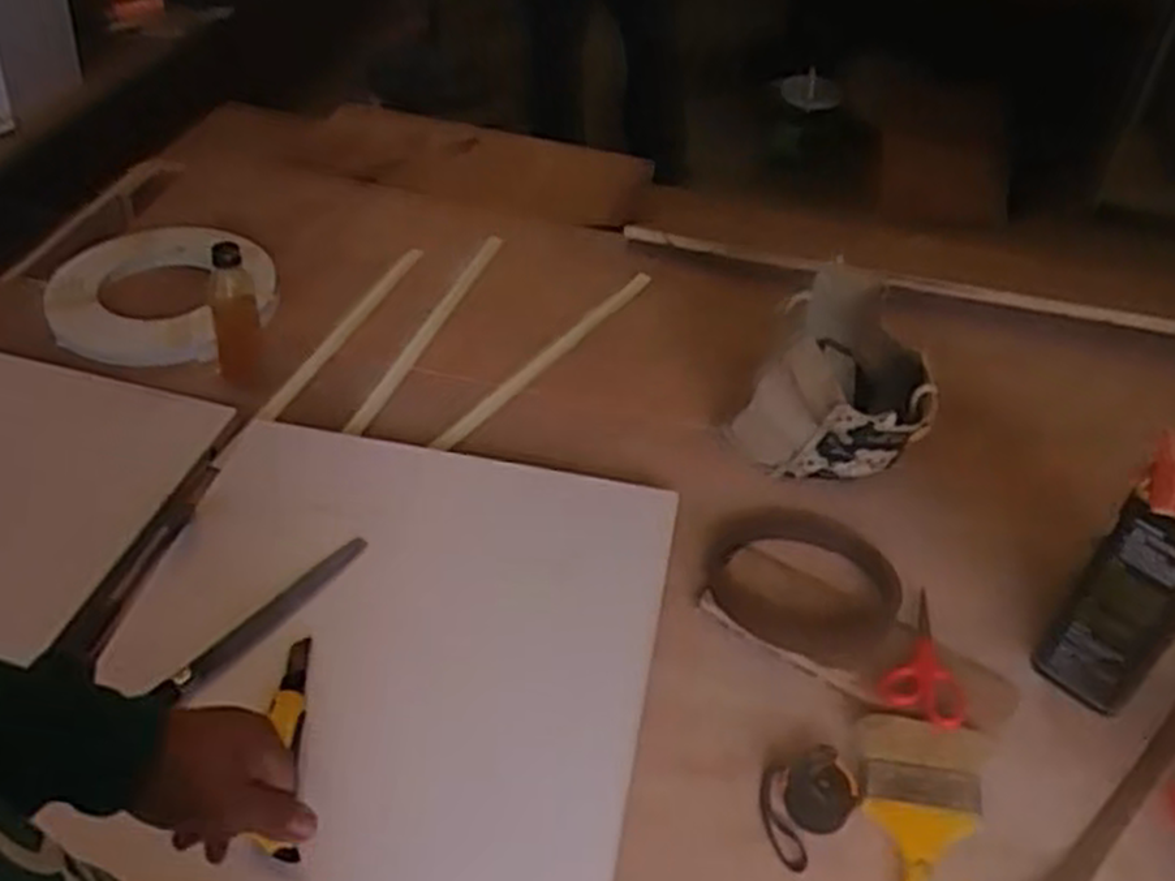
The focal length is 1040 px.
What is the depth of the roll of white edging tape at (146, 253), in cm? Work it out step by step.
Edge pixels: (44, 313), (277, 287)
Real size ≈ 30.5 cm
Size in the image = √((277 − 44)² + (313 − 287)²) = 234 px
Distance = focal length × real size ÷ size in the image = 1040 × 30.5 ÷ 234 = 135.6 cm
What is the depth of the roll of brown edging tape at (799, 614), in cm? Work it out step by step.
Edge pixels: (703, 588), (902, 588)
Real size ≈ 20.1 cm
Size in the image = 902 − 703 = 199 px
Distance = focal length × real size ÷ size in the image = 1040 × 20.1 ÷ 199 = 105.0 cm
